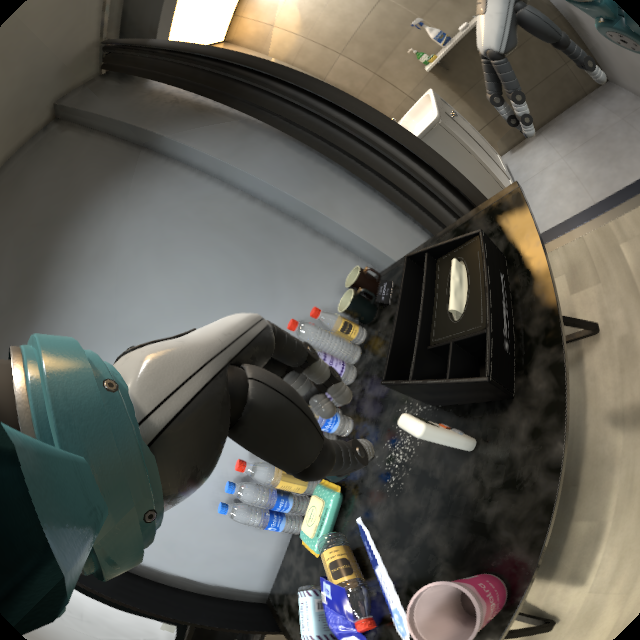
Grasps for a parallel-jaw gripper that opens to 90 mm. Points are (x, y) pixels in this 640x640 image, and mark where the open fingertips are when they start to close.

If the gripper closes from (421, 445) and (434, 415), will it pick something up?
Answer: Yes

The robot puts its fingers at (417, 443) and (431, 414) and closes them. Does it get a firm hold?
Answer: Yes

